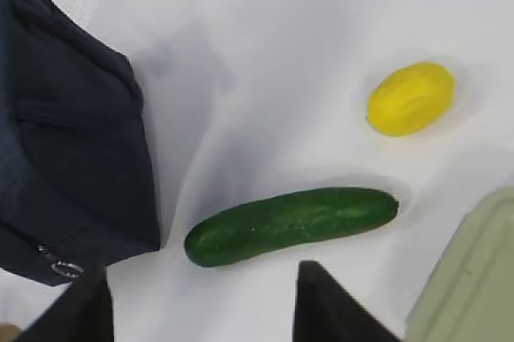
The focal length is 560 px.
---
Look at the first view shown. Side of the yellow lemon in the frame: right.
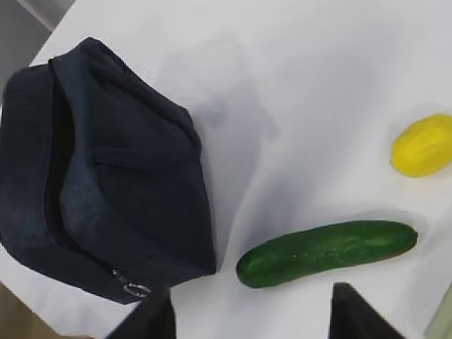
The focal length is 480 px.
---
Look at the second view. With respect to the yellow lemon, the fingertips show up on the left side of the frame.
